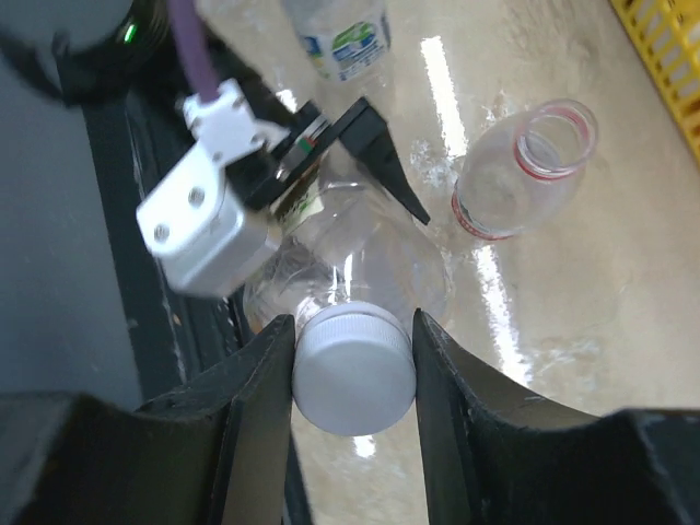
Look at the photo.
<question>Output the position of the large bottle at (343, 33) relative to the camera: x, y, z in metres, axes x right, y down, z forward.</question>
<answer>-0.010, -0.154, 0.279</answer>
